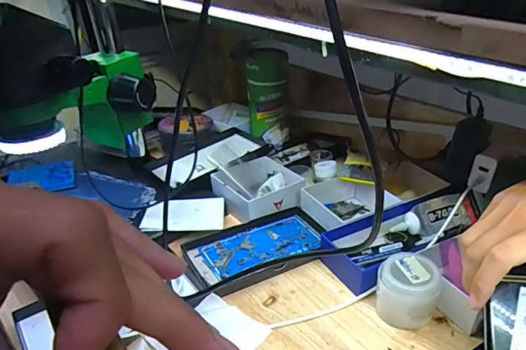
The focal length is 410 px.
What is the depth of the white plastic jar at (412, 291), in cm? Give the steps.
Opposite edges: (408, 252), (408, 330)
Actual size ≈ 8.3 cm
Apparent size = 330 − 252 = 78 px
Depth = focal length × actual size / apparent size = 410 × 8.3 / 78 = 43.6 cm
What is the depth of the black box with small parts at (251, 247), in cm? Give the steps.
Opposite edges: (187, 276), (321, 229)
Actual size ≈ 18.3 cm
Apparent size = √((321 − 187)² + (276 − 229)²) = 142 px
Depth = focal length × actual size / apparent size = 410 × 18.3 / 142 = 52.8 cm
